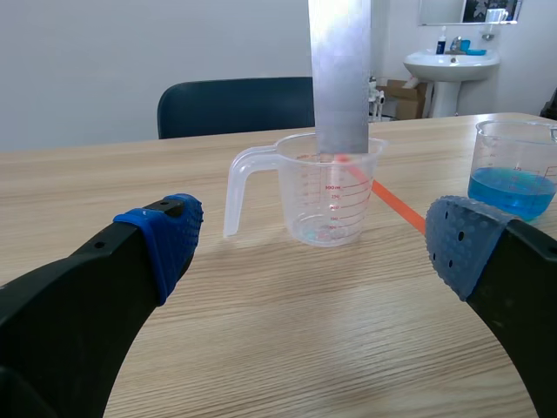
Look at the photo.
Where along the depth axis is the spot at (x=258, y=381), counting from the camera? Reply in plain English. From the lens, the spot at (x=258, y=381) is about 19.7 cm away.
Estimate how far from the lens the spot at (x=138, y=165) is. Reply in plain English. The camera's distance to the spot at (x=138, y=165) comes out to 51.8 cm.
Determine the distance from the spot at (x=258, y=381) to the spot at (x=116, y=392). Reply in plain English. The distance of the spot at (x=258, y=381) from the spot at (x=116, y=392) is about 8.1 cm.
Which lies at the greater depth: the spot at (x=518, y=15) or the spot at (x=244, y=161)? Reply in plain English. Seen from the camera, of the spot at (x=518, y=15) and the spot at (x=244, y=161) the further one is the spot at (x=518, y=15).
